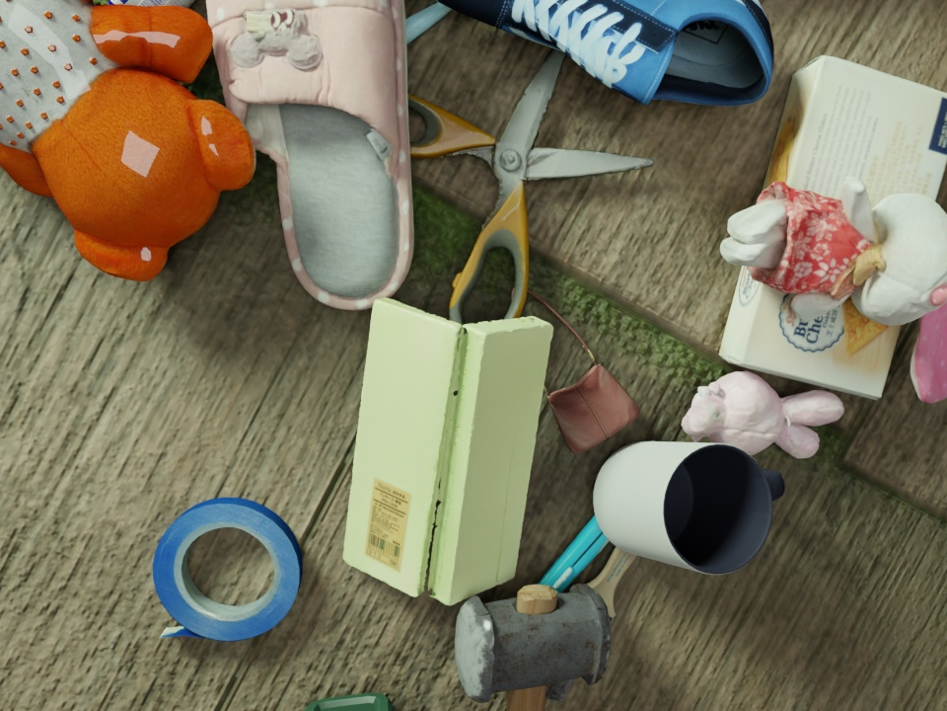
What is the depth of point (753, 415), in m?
0.60
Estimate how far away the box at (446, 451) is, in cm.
57.5
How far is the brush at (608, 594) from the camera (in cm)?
64.0
